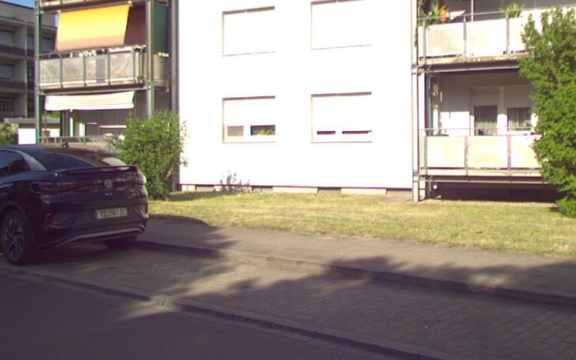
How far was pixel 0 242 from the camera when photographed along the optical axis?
31.8 ft

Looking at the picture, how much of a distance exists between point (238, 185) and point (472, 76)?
801 centimetres

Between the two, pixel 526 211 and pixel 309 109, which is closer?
pixel 526 211

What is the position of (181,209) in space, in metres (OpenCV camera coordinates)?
(-2.26, 0.60, 14.96)

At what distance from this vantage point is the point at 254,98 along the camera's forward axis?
2192 centimetres

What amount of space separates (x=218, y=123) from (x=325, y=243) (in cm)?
1322

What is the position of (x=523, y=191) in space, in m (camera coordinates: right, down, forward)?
(6.38, 0.29, 18.75)

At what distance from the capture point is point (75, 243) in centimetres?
930

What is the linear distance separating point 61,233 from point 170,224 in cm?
371

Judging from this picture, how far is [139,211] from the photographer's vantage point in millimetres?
10025

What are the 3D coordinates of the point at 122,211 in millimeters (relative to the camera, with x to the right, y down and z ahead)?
(-2248, 412, 9589)

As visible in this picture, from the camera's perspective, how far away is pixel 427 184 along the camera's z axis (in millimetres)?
19095

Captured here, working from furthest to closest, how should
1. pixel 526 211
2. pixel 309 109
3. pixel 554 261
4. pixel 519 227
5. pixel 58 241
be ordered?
pixel 309 109 → pixel 526 211 → pixel 519 227 → pixel 58 241 → pixel 554 261

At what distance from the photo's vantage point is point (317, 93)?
2085 centimetres

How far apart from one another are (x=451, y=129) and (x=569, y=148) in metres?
6.30

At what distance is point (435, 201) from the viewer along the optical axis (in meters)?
18.7

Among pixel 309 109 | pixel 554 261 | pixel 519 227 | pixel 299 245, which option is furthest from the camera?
pixel 309 109

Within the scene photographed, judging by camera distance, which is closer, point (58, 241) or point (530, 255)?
point (530, 255)

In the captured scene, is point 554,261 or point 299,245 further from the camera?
point 299,245

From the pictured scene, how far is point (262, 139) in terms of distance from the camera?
2207 cm

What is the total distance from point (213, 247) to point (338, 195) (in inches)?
442

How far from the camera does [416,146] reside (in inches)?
768

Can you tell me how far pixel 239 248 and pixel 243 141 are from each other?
1285 centimetres
